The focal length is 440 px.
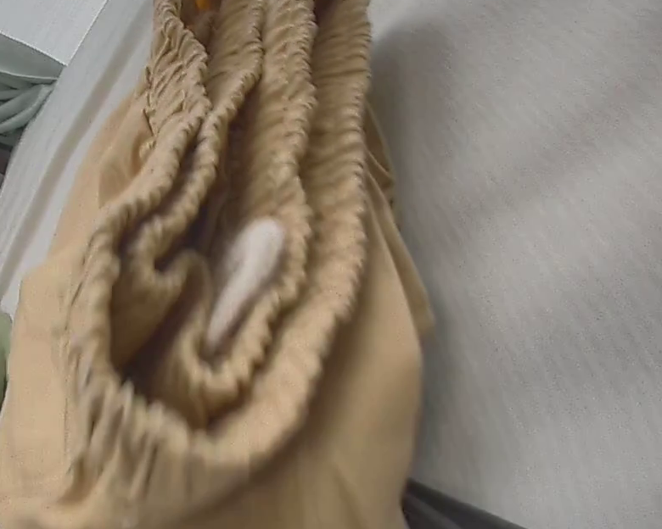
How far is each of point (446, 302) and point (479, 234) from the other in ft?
0.053

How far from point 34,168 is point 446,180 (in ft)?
2.388

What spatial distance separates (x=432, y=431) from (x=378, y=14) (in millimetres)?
130

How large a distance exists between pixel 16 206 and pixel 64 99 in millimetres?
238

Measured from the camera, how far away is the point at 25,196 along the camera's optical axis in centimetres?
57.9

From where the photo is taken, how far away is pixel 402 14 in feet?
0.452

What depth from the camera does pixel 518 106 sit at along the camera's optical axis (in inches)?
4.05

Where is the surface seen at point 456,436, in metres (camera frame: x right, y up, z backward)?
(0.026, -0.033, -0.089)

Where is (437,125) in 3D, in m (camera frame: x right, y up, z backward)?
(0.029, 0.035, -0.116)

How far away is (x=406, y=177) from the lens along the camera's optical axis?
11.8 cm

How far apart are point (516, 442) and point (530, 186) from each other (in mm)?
50

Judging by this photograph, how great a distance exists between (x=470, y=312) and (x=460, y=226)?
0.77 inches

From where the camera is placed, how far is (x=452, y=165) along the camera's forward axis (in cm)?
11.0

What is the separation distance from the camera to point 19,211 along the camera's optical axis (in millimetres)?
575

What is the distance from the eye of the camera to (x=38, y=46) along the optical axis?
0.959m

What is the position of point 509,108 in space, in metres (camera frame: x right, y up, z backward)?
(0.044, 0.035, -0.104)

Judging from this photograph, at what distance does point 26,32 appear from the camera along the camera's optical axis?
917 millimetres

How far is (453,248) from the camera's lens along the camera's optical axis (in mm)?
104
